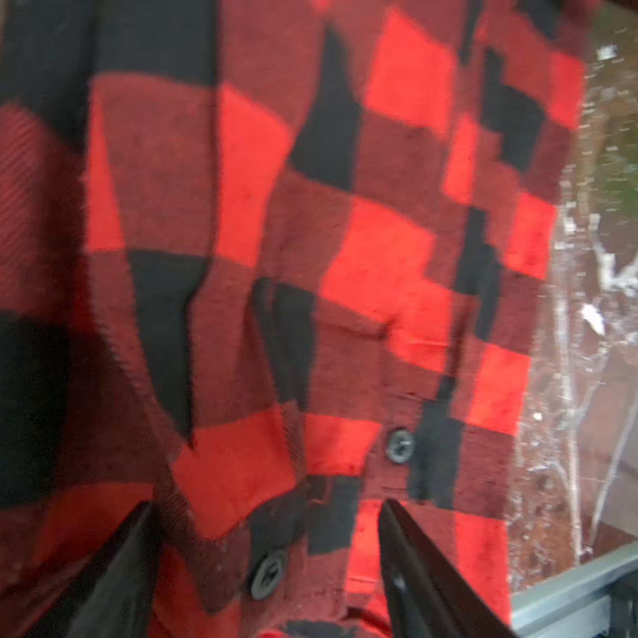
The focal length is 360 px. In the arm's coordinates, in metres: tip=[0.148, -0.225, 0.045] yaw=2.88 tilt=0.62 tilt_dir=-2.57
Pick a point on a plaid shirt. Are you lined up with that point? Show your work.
Plaid shirt: at (240, 277)
Where the gripper would land if lowered straight down: (240, 493)
Gap right in the image ≈ -0.001 m
Gap up in the image ≈ 0.062 m
Image right, in the arm's axes = (cos(yaw), sin(yaw)) = (cos(2.88), sin(2.88)) = (-0.966, 0.259)
Image up, in the arm's axes = (-sin(yaw), cos(yaw)) = (-0.259, -0.966)
Move = gap right × image right + gap up × image up = -0.001 × (-0.966, 0.259) + 0.062 × (-0.259, -0.966) = (-0.015, -0.060) m
New position = tip + move = (0.148, -0.225) + (-0.015, -0.060) = (0.133, -0.285) m
Length of the move = √((-0.015)² + (-0.060)²) = 0.062 m
Lined up (within 0.02 m)? 0.062 ≥ 0.02, so no
